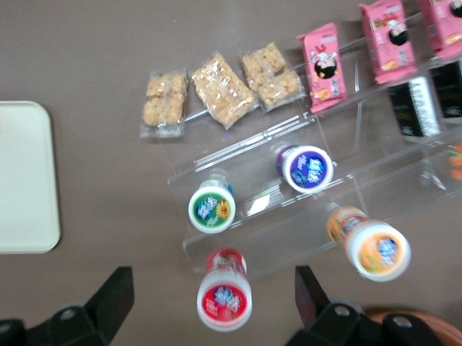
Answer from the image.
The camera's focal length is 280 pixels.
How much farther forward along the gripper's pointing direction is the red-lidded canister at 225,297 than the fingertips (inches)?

4.3 inches.

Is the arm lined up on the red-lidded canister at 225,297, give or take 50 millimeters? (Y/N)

N.

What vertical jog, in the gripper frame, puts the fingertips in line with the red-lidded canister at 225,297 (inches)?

3.3 inches down.

